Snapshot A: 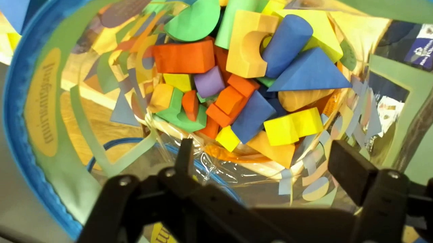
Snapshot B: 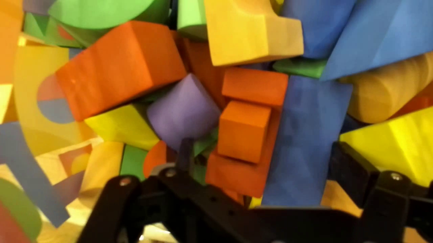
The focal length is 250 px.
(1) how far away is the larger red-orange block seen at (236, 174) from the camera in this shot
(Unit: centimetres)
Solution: 15.1
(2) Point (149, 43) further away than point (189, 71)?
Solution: No.
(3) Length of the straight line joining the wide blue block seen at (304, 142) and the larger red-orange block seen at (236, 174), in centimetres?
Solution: 4.7
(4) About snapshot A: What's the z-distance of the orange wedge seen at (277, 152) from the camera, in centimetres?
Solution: 37.2
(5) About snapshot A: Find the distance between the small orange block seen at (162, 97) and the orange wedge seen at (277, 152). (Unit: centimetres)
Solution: 18.8
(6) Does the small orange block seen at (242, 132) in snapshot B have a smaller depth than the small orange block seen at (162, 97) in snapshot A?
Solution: Yes.
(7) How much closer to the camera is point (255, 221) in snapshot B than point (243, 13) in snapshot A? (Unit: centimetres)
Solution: 21.4
